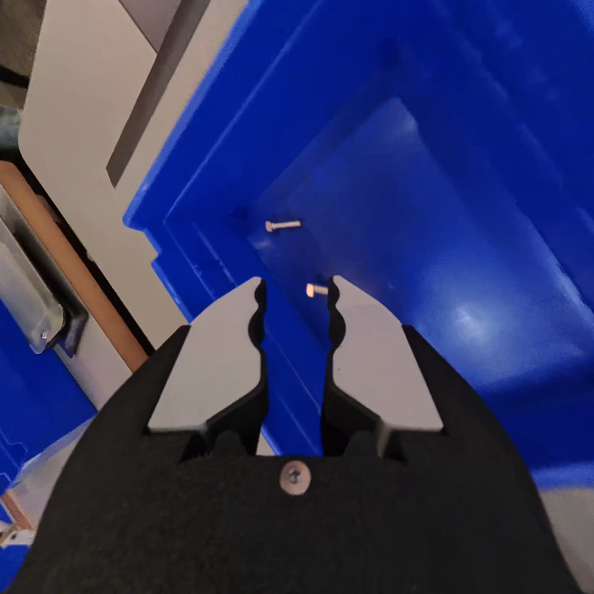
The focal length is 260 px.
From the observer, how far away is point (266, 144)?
18.2cm

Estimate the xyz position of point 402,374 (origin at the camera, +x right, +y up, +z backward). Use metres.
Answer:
(0.031, -0.023, -0.074)

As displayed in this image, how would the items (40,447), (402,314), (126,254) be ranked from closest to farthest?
(402,314) → (126,254) → (40,447)

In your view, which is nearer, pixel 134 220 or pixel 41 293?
pixel 134 220

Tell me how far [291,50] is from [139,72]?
8.83 inches

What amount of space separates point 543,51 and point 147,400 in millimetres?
169

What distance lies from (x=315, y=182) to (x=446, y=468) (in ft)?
0.681

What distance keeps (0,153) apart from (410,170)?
1057mm

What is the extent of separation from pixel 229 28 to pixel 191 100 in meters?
0.145

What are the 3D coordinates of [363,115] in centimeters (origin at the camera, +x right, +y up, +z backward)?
(4.9, 13.2, -18.7)

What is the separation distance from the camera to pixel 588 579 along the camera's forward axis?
206 millimetres

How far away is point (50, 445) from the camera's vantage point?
38.5 cm

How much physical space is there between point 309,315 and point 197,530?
8.26 inches

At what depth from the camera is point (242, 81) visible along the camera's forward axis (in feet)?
0.439

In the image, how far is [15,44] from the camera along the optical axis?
4.477 feet

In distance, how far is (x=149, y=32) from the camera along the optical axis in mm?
244

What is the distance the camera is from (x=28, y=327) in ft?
1.242

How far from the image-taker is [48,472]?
0.682m

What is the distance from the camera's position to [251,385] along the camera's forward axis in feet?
0.234

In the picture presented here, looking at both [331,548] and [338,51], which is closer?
[331,548]

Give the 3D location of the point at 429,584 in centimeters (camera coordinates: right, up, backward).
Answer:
(1.9, -4.2, -3.7)

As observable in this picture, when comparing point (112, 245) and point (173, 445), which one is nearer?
point (173, 445)

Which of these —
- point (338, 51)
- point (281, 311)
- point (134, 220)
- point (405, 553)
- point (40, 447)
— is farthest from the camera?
point (40, 447)
